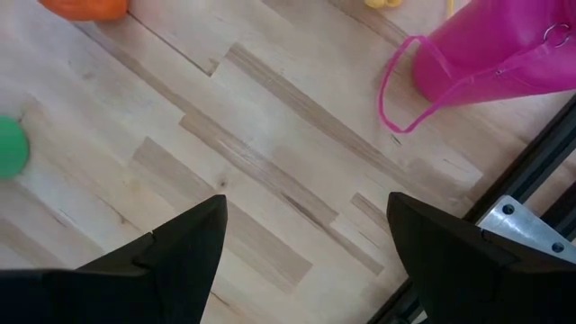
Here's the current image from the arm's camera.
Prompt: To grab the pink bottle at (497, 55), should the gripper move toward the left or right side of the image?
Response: Right

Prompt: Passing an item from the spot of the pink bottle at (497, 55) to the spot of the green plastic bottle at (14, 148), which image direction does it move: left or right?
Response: Left

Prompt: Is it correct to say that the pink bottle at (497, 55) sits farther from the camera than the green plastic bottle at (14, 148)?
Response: No

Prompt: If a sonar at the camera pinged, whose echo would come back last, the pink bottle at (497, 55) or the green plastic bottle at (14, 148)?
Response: The green plastic bottle

